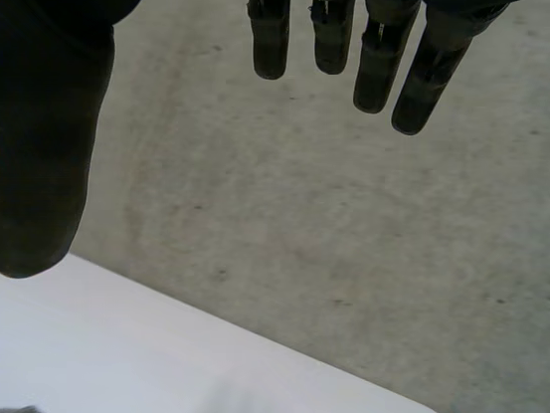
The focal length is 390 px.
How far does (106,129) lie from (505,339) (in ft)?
2.448

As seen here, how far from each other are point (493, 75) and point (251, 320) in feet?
1.779

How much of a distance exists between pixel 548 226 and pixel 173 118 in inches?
24.16

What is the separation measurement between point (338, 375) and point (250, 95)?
482 mm

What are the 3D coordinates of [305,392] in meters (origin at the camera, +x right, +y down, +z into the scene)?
(0.045, 0.271, 0.566)

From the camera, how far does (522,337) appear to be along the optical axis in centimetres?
63.2

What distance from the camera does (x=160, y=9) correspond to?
64.2cm

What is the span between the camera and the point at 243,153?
0.650m

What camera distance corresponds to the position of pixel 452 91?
1.988 ft

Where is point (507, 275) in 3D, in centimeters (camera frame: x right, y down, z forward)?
(36.3, 10.7, 62.5)

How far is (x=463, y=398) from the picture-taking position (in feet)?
2.137

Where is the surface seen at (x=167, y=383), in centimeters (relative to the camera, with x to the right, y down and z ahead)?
(-13.3, 22.0, 47.4)

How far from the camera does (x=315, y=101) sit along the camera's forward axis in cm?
63.0

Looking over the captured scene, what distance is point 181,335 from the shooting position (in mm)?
581

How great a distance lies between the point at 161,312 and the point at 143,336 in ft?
0.271

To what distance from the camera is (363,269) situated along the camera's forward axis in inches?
25.52

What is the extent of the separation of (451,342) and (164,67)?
65.5 cm

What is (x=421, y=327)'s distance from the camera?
648mm
